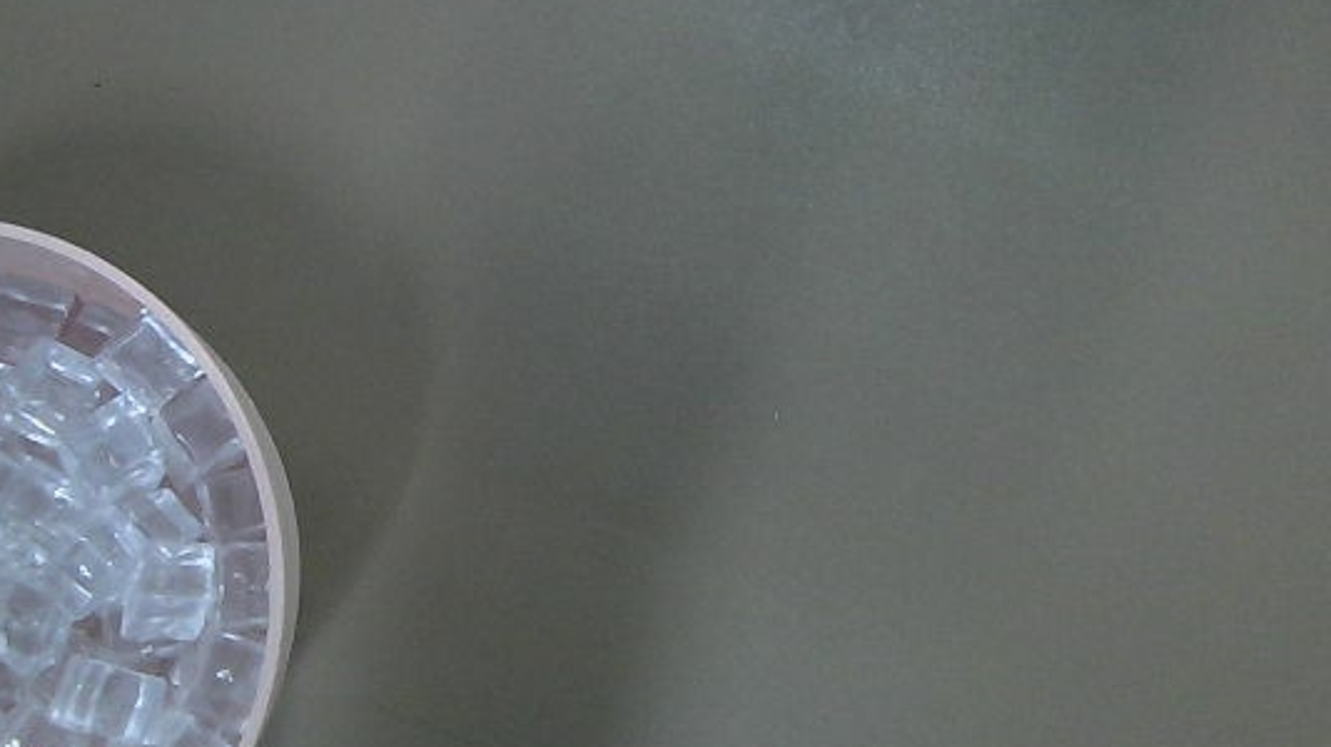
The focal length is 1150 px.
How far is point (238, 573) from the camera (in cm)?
33.6
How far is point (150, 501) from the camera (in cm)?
34.1
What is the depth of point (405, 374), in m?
0.39
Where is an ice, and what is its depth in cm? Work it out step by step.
Position in the image: (26, 310)
Opposite edges: (11, 361), (37, 283)
Size in pixels = sqrt((37 - 11)^2 + (361 - 283)^2) = 82 px
Actual size: about 2.5 cm
Distance from the camera = focal length * actual size / size in pixels = 1150 * 2.5 / 82 = 35.1 cm
